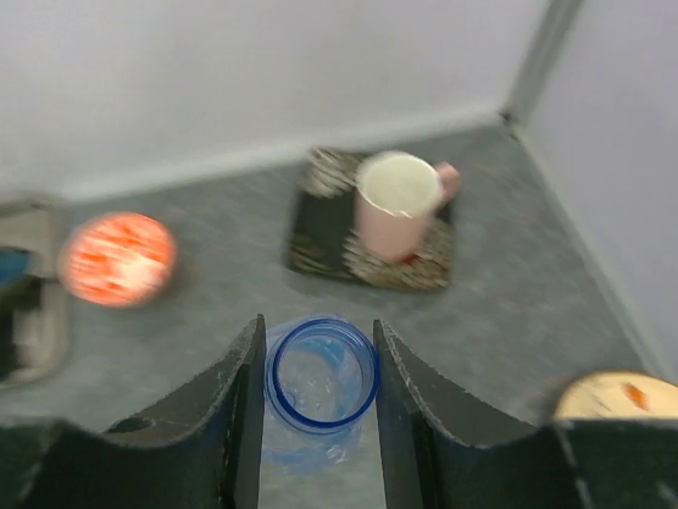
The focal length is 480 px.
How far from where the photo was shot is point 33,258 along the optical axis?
0.544 m

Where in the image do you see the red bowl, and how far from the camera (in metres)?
[120, 256], 0.560 metres

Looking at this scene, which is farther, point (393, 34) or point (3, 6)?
point (393, 34)

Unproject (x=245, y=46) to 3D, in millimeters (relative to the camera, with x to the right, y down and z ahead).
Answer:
(-106, -235, 541)

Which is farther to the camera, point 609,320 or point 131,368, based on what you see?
point 609,320

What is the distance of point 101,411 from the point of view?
19.26 inches

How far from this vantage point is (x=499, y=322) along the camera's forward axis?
55.0cm

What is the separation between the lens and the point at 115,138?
1.942ft

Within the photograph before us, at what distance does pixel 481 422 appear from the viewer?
0.074 m

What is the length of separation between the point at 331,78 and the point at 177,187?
250 mm

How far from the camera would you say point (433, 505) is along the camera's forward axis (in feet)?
0.215

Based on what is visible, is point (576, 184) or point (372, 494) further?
point (576, 184)

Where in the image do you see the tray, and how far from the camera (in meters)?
(48, 293), 0.554 meters

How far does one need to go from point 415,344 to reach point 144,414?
0.475 m

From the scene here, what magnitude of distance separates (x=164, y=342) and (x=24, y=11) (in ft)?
1.166

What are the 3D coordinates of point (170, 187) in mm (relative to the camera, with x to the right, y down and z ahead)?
(-230, -91, 645)

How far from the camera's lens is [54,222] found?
1.969ft

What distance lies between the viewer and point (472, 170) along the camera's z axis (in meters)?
0.668

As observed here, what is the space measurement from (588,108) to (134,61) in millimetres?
542
